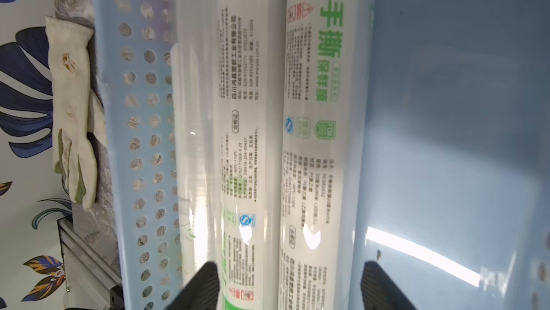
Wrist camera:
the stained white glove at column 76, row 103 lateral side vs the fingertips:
left
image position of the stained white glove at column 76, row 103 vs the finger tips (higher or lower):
higher
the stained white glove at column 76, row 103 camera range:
338 millimeters
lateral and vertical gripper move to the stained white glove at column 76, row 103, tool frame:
302 millimeters to the left, 24 millimeters down
